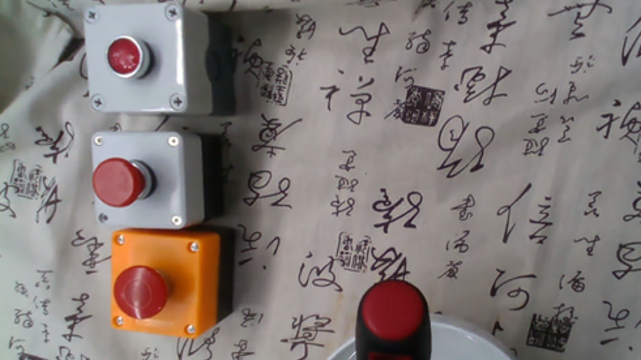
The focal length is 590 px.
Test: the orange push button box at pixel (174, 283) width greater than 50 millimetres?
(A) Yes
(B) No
(A) Yes
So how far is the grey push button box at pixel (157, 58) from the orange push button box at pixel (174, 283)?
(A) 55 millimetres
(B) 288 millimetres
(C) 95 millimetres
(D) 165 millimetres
(D) 165 millimetres
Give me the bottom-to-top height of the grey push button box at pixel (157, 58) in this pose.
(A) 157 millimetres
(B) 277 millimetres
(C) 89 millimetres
(C) 89 millimetres
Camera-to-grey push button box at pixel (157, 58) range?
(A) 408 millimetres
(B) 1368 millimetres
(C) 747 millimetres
(A) 408 millimetres
